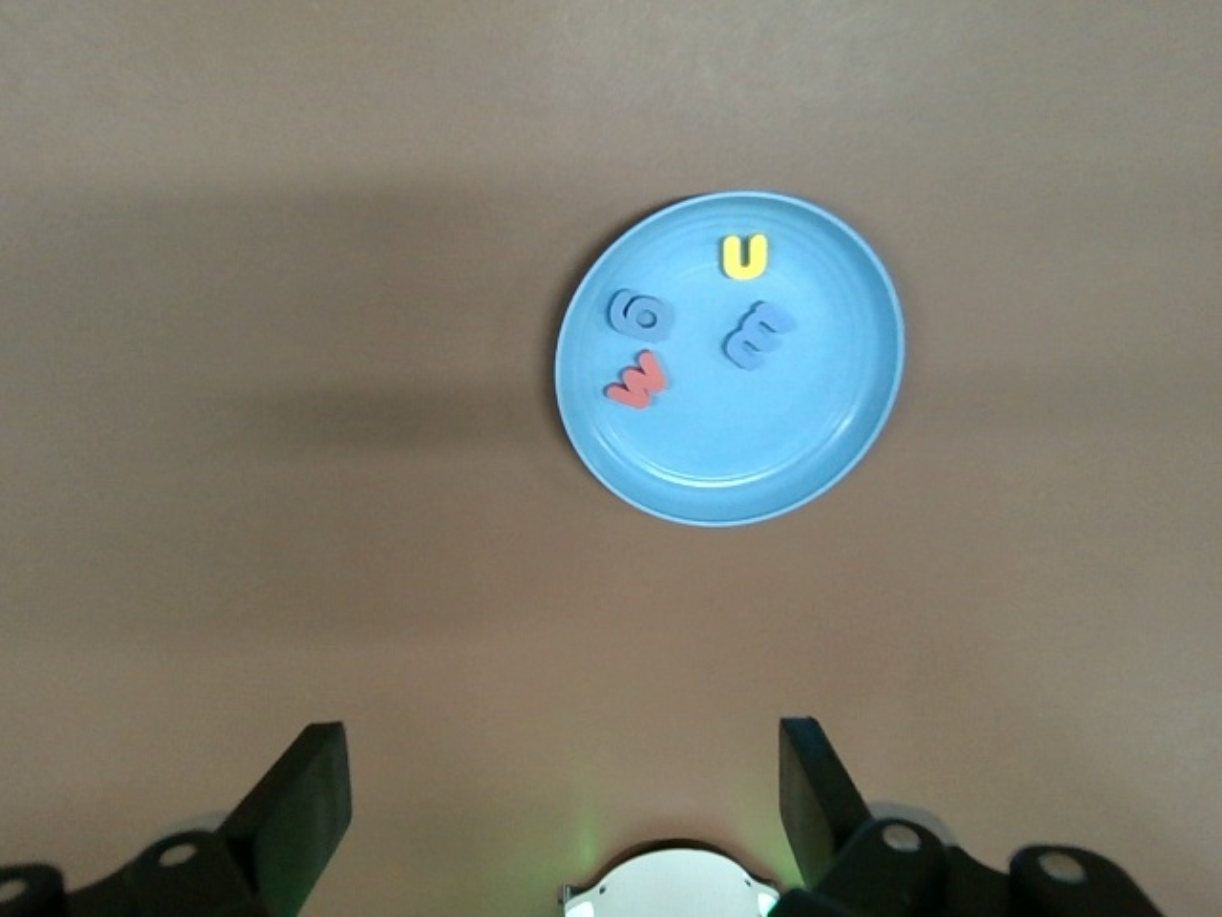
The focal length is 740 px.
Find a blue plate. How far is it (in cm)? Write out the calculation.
Pixel: (732, 344)
Edge pixels: (556, 358), (902, 358)
Size in the image = 902 - 556 = 346 px
True size ~ 19.4 cm
Distance = focal length * true size / size in the image = 740 * 19.4 / 346 = 41.5 cm
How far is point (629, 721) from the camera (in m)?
0.553
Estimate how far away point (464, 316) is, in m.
0.416
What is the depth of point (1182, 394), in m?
0.461
